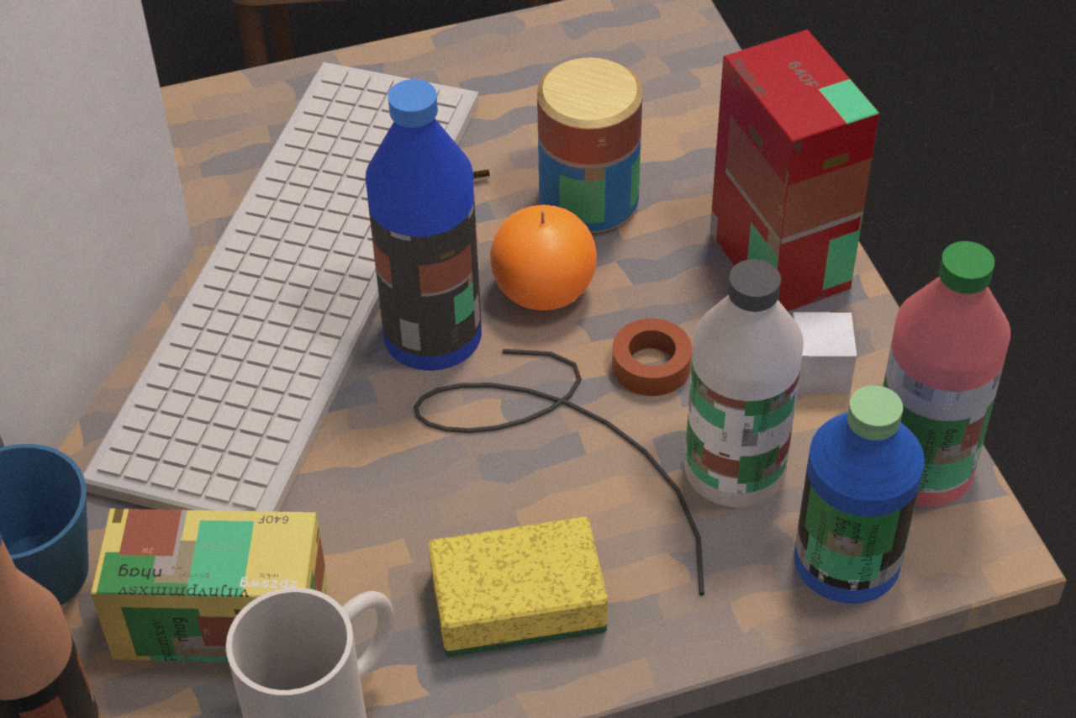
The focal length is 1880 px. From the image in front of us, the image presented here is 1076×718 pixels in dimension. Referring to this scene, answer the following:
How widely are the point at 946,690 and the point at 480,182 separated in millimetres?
1018

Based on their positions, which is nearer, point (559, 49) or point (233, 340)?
point (233, 340)

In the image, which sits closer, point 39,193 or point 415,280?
point 39,193

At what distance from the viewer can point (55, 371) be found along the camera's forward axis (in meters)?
1.22

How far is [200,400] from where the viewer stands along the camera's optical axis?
1258mm

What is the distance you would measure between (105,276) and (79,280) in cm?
3.3

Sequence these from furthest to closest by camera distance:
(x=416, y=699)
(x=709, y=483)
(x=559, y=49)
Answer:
(x=559, y=49), (x=709, y=483), (x=416, y=699)

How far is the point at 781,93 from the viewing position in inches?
48.24

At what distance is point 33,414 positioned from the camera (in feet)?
3.97

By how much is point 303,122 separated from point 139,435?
1.038ft

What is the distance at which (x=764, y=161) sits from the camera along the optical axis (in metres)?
1.25

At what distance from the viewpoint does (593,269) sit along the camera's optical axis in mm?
1308

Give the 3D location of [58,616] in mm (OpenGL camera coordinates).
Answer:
(-254, -136, -997)

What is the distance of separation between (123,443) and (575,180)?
36.4 centimetres

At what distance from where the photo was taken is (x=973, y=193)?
2.67 meters

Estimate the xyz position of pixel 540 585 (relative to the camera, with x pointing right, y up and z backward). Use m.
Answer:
(0.002, -0.137, -1.135)

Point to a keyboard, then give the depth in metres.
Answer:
(266, 316), 1.307 metres

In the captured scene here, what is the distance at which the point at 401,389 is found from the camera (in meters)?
1.28
